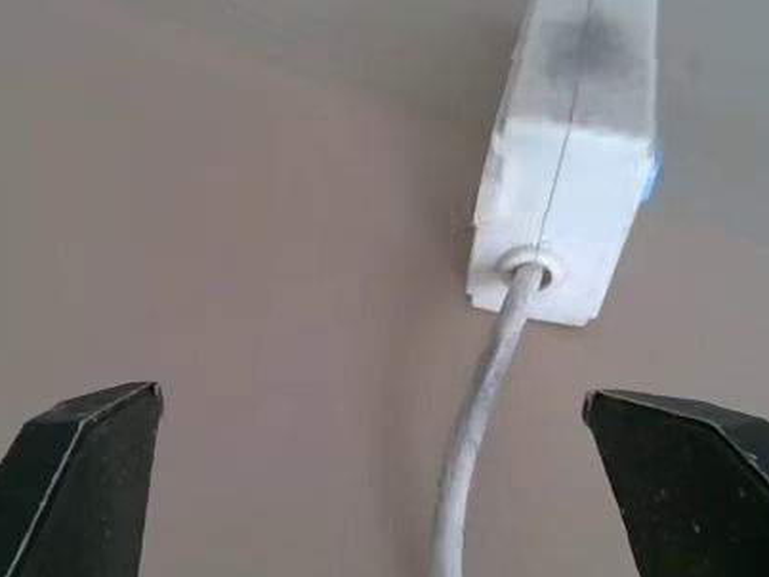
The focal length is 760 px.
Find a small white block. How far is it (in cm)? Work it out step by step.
Position in the image: (571, 148)
Endpoints: (507, 78), (653, 115)
Size in the image = sqrt((653 - 507)**2 + (115 - 78)**2) = 151 px
Real size ~ 3.4 cm
Distance = focal length * real size / size in the image = 760 * 3.4 / 151 = 17.1 cm
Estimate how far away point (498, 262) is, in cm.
19.5
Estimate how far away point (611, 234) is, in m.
0.18
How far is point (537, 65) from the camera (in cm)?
17.9
